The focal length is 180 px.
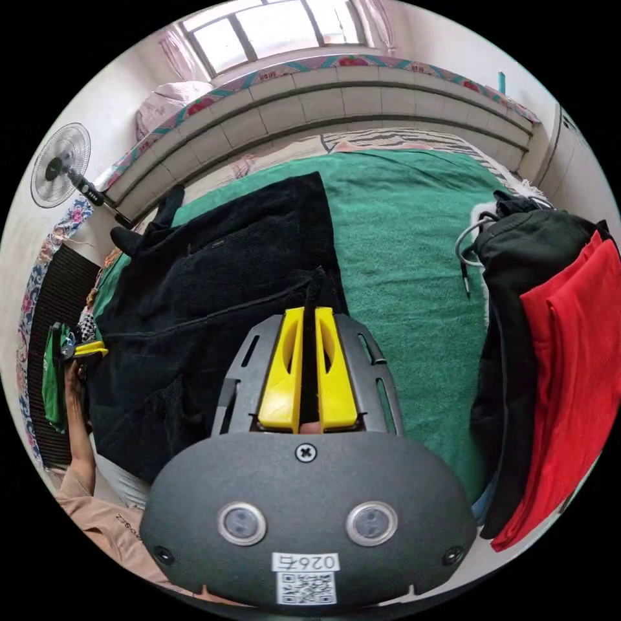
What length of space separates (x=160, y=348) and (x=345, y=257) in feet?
1.48

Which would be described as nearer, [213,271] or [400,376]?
[400,376]

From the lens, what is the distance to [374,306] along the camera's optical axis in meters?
0.28

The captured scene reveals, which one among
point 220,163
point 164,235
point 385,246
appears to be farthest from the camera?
point 220,163

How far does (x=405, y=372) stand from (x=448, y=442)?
138 millimetres

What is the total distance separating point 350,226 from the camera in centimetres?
33.5

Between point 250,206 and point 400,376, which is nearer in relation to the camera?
point 400,376

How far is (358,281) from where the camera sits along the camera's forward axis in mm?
297

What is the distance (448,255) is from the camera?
274mm

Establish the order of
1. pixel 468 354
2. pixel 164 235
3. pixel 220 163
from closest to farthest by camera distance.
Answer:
pixel 468 354
pixel 164 235
pixel 220 163

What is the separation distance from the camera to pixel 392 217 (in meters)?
0.32

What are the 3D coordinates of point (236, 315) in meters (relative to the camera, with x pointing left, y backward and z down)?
(0.132, -0.294, -0.001)

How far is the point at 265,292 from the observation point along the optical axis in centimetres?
29.4

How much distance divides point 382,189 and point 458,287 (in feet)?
0.92

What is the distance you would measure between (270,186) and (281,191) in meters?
0.04

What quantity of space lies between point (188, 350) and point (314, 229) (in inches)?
13.19

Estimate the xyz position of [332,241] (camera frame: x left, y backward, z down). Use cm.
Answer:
(-3.1, -30.2, -12.9)

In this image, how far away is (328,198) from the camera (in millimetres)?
374

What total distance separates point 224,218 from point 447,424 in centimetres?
62.0

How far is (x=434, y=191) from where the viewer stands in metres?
0.33

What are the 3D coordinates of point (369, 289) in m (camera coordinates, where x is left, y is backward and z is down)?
(-0.089, -0.288, -0.043)

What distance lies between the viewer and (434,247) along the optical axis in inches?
11.20
